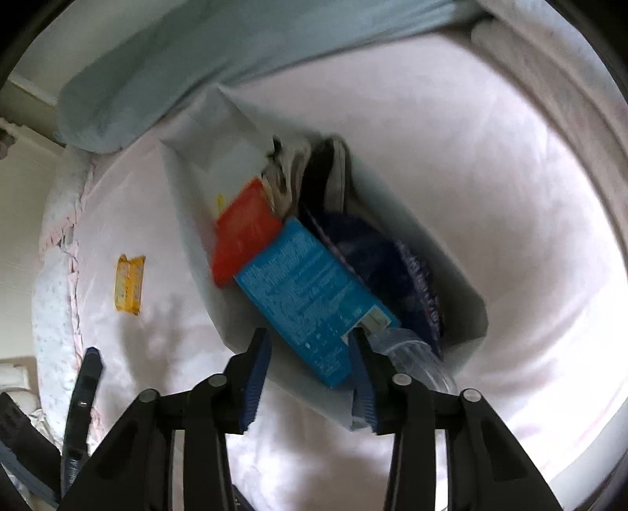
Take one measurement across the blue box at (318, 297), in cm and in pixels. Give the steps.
Physical size ≈ 5.9 cm
Edges: (281, 335), (346, 270)
Apparent size = √((346 − 281)² + (335 − 270)²) = 92 px
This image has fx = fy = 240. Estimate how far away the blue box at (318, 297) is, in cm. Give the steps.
Distance from the camera = focal length × physical size / apparent size = 240 × 5.9 / 92 = 15.4 cm
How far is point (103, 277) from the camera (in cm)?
39.8
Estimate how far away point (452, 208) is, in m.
0.206
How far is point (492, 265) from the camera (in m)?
0.184
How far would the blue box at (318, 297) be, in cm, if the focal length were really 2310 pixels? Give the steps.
Distance from the camera = focal length × physical size / apparent size = 2310 × 5.9 / 92 = 148.1 cm
